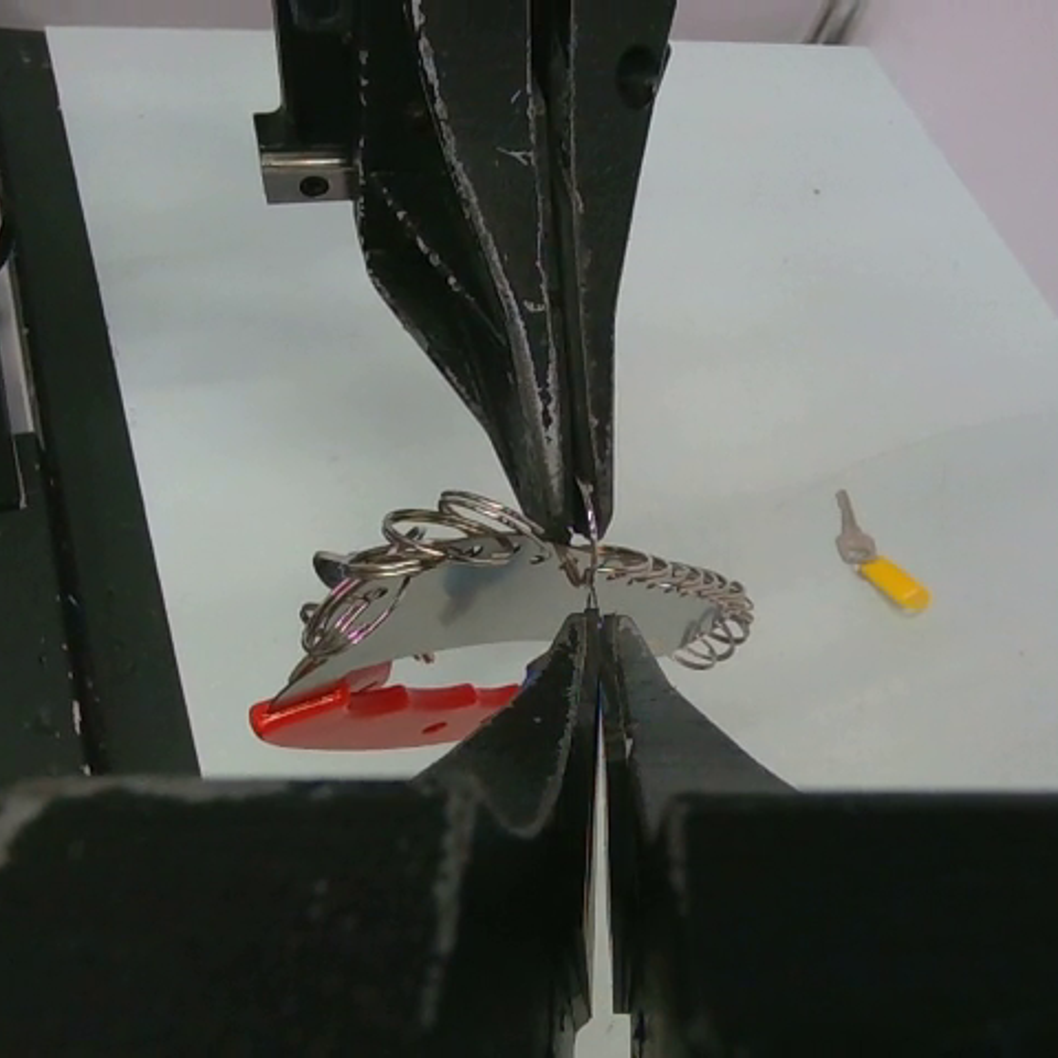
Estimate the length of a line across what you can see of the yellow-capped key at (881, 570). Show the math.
Physical size ≈ 7.0 cm
Edge pixels: (842, 523), (916, 611)
Apparent size = √((916 − 842)² + (611 − 523)²) = 115 px
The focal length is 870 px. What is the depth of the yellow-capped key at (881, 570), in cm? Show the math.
Distance = focal length × physical size / apparent size = 870 × 7.0 / 115 = 53.0 cm
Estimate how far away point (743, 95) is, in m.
0.726
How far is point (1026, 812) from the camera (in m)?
0.034
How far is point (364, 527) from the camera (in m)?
0.451
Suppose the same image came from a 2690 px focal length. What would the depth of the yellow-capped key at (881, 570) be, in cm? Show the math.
Distance = focal length × physical size / apparent size = 2690 × 7.0 / 115 = 163.7 cm
